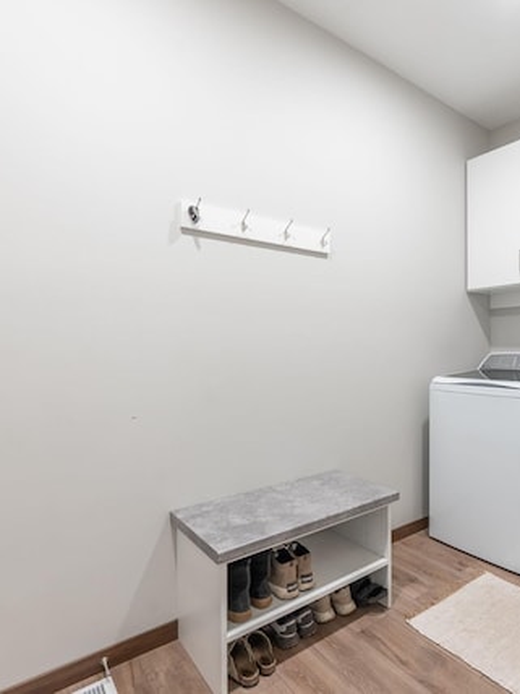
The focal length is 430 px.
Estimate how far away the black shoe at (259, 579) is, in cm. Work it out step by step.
Edges: (260, 552), (261, 609)
Physical size across the line of sight: about 20.3 cm
Size in pixels = sqrt((261 - 260)^2 + (609 - 552)^2) = 57 px
Depth = focal length * physical size / size in pixels = 430 * 20.3 / 57 = 153.1 cm
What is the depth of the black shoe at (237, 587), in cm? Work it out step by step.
Edges: (238, 560), (239, 623)
Physical size across the line of sight: about 21.5 cm
Size in pixels = sqrt((239 - 238)^2 + (623 - 560)^2) = 63 px
Depth = focal length * physical size / size in pixels = 430 * 21.5 / 63 = 146.7 cm
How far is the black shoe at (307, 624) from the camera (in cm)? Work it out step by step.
Edges: (305, 607), (305, 638)
Physical size across the line of sight: about 11.9 cm
Size in pixels = 638 - 607 = 31 px
Depth = focal length * physical size / size in pixels = 430 * 11.9 / 31 = 165.1 cm
